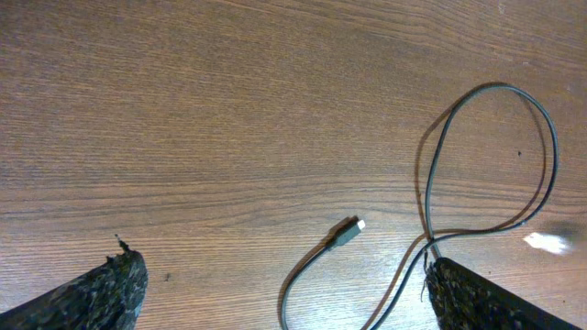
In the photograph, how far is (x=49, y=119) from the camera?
0.19 metres

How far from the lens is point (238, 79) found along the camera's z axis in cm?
22.7

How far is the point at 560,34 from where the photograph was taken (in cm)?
34.2

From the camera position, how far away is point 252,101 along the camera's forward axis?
23.1cm

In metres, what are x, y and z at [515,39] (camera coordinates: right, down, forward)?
(0.239, -0.136, 0.319)

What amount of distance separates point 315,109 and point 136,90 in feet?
0.44

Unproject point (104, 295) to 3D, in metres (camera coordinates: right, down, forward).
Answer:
(-0.047, 0.032, 0.073)

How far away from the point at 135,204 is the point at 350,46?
0.21 metres

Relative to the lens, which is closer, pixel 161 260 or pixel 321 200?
pixel 161 260

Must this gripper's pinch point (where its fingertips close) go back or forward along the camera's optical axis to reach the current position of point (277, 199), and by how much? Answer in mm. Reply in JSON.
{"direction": "forward", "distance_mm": 147}

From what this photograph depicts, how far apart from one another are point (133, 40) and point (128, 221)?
125 mm

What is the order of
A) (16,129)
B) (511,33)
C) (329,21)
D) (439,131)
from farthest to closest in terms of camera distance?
(511,33) > (439,131) > (329,21) > (16,129)

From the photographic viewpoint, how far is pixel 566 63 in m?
0.35

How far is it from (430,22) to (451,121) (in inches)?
3.84

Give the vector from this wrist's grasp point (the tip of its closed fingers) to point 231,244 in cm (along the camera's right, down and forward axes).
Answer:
(-4.8, 2.8, 13.7)

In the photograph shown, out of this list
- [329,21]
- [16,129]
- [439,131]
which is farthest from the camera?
[439,131]

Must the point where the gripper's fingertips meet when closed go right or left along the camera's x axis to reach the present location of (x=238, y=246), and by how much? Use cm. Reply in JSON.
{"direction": "left", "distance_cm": 4.2}

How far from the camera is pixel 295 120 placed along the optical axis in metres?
0.24

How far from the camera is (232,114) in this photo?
0.746 feet

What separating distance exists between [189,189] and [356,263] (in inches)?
6.27

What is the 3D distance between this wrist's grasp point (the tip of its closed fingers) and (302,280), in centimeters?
17.1

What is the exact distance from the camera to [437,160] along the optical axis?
0.961ft

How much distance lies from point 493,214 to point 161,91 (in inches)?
13.68

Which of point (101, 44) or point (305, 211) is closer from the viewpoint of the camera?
point (101, 44)

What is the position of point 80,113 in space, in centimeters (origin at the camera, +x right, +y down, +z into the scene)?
(-14.2, -3.5, 19.5)

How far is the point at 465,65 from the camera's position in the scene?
0.979 feet

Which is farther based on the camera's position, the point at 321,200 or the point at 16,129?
the point at 321,200
